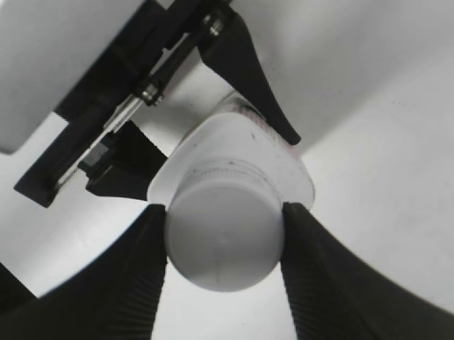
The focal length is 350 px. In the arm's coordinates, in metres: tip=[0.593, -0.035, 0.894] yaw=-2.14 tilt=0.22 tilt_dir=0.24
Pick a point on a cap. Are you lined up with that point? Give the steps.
Cap: at (221, 244)
Going straight down, the gripper lands at: (225, 230)
Offset right in the image: about 0.000 m
Offset up in the image: about 0.001 m
Image right, in the arm's axes = (cos(yaw), sin(yaw)) = (cos(-2.14), sin(-2.14)) = (-0.539, -0.842)
Image up, in the arm's axes = (-sin(yaw), cos(yaw)) = (0.842, -0.539)
Move = offset right * image right + offset up * image up = 0.000 * (-0.539, -0.842) + 0.001 * (0.842, -0.539) = (0.001, -0.001) m
Goal = tip + move = (0.593, -0.035) + (0.001, -0.001) = (0.594, -0.036) m
Distance to move = sqrt(0.001^2 + (-0.001)^2) = 0.001 m
Lined up (within 0.02 m)? 0.001 < 0.02, so yes
